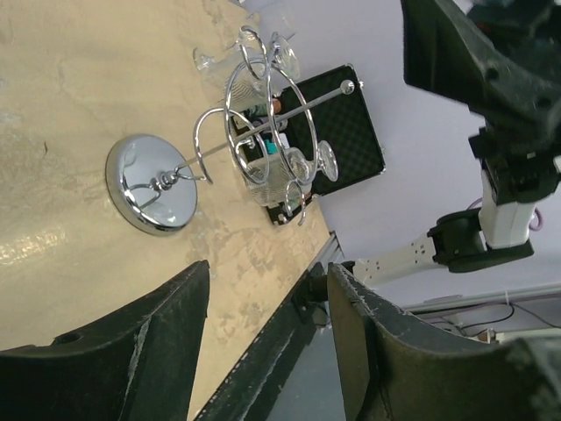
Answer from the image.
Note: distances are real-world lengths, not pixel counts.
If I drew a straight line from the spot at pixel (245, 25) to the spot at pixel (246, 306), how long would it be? 74.6 centimetres.
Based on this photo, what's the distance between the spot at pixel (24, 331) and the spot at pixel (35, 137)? 20.0 centimetres.
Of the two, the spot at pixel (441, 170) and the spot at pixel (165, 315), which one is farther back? The spot at pixel (441, 170).
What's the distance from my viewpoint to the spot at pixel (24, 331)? 31.0 centimetres.
